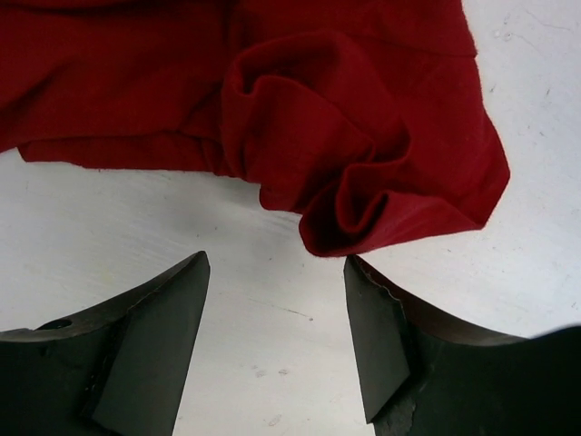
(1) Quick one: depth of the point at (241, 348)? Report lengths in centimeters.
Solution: 22.5
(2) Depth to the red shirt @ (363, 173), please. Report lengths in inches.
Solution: 6.1
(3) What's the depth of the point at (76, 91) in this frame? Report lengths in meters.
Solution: 0.134
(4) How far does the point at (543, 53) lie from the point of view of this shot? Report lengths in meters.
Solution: 0.164
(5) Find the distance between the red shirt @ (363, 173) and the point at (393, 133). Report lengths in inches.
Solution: 0.8
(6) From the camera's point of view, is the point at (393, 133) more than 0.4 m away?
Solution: no
